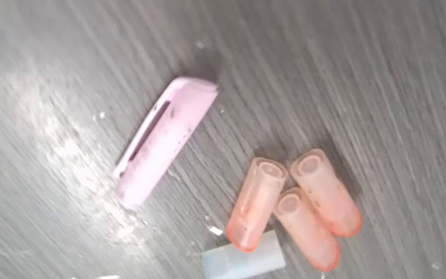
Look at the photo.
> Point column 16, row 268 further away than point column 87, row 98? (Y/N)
Y
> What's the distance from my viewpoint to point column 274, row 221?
181 mm
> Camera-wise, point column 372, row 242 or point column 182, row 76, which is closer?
point column 182, row 76
